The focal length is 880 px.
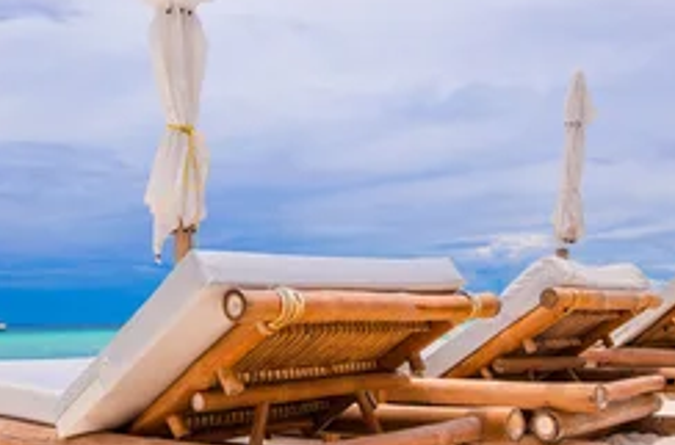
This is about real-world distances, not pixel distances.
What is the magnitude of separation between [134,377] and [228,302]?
64 centimetres

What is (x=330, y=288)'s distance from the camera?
12.2 ft

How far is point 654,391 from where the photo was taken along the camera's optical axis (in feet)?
22.5

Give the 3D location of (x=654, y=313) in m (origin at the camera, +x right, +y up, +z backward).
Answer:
(3.02, -0.87, -8.94)

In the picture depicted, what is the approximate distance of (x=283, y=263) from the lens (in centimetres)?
359

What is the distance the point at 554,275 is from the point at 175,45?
3137mm

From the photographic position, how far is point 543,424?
5.90m

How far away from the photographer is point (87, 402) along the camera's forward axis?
3.69 metres

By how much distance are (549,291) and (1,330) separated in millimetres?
63435

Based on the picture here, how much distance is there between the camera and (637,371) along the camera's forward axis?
8.78m

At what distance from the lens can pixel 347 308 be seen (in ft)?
12.0

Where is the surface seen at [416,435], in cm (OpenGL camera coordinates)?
(36, -101, -429)

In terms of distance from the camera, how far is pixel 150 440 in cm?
366

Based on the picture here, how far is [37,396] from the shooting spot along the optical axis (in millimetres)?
4107

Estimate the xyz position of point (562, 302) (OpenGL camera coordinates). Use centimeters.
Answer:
(154, -55, -633)
